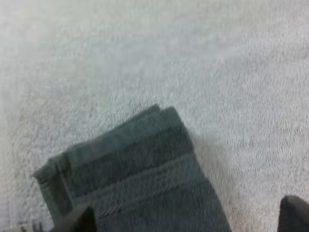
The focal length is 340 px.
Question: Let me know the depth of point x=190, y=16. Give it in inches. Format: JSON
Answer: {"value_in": 14.4}

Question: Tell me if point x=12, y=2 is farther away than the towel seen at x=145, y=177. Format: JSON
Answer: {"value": true}

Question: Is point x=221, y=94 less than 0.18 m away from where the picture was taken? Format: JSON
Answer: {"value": false}

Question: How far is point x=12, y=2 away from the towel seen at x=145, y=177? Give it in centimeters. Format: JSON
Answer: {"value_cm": 25.1}

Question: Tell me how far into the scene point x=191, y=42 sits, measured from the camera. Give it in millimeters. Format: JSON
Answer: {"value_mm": 362}

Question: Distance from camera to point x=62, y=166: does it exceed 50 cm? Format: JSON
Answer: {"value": false}

